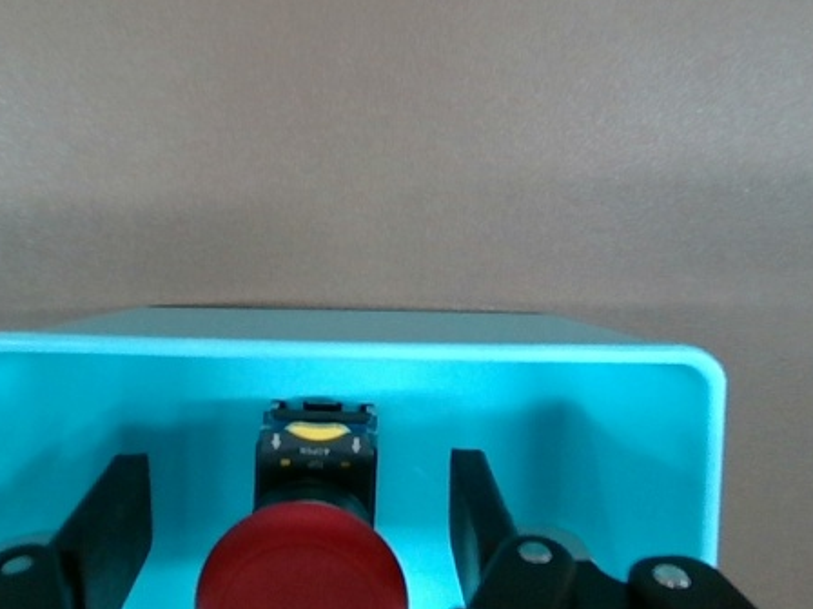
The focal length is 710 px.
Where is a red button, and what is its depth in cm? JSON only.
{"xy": [300, 575], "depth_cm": 12.2}
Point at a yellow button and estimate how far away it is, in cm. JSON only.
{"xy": [305, 430], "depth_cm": 15.8}
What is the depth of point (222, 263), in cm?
19.8
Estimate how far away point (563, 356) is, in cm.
14.3
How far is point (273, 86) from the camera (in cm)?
19.4
